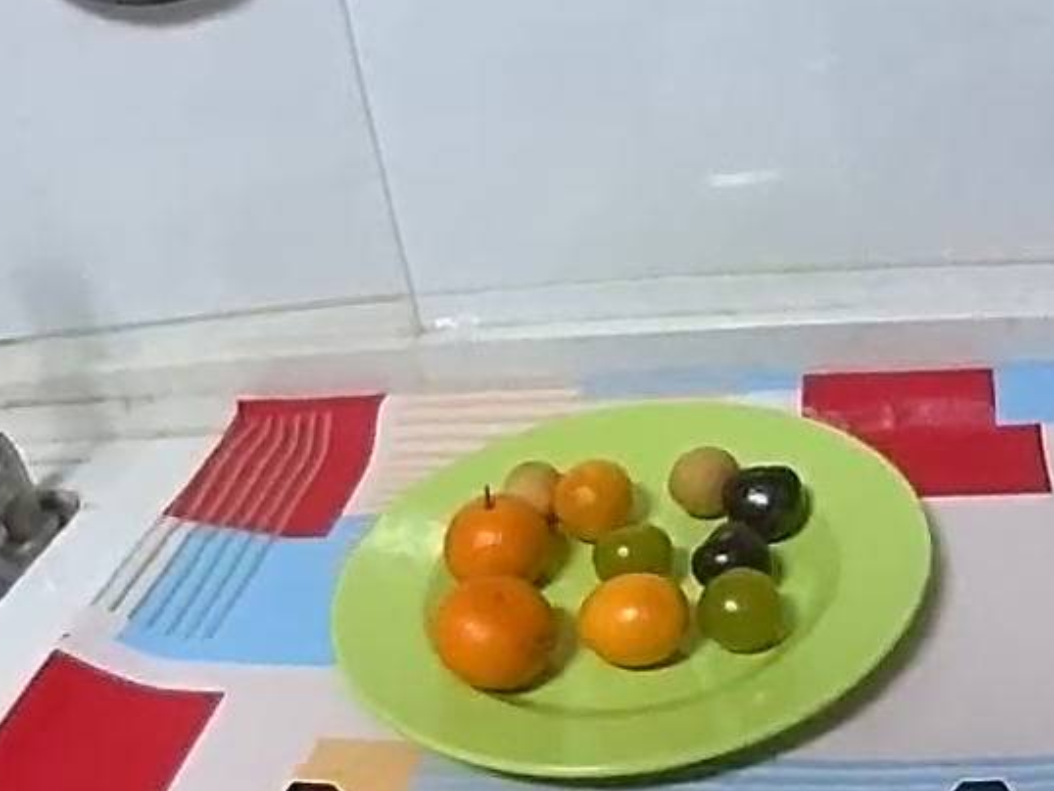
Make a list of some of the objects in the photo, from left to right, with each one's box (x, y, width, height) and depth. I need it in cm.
1. green plate: [331, 401, 602, 380]; 41.7 cm
2. orange fruit: [429, 574, 127, 119]; 39.2 cm
3. orange fruit: [443, 493, 115, 89]; 44.0 cm
4. orange fruit: [552, 460, 85, 82]; 46.4 cm
5. orange fruit: [576, 572, 112, 98]; 39.5 cm
6. dark purple grape: [725, 464, 84, 78]; 44.8 cm

